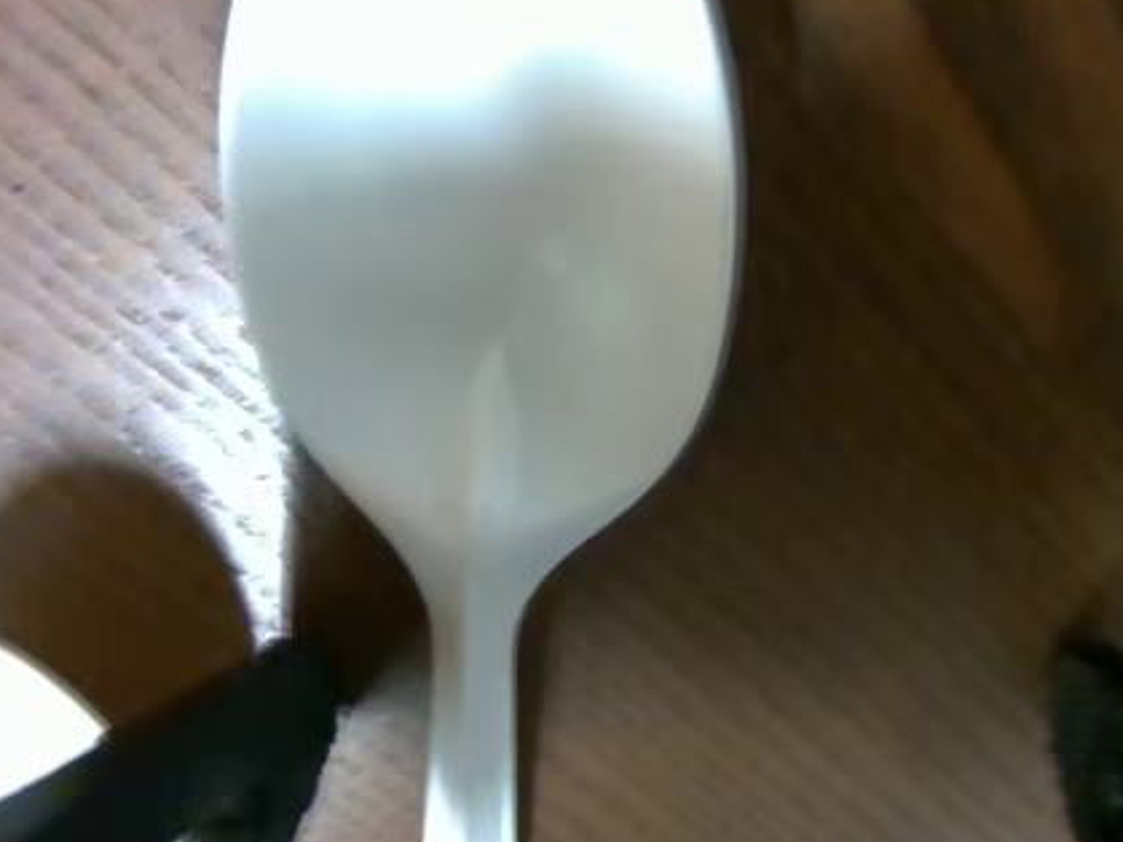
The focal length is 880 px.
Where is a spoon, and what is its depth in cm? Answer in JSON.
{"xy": [478, 146], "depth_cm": 7.0}
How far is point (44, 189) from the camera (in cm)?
7.4
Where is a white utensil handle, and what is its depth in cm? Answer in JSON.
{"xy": [467, 811], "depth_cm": 10.4}
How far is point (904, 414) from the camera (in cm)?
8.4
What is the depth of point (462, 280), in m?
0.07
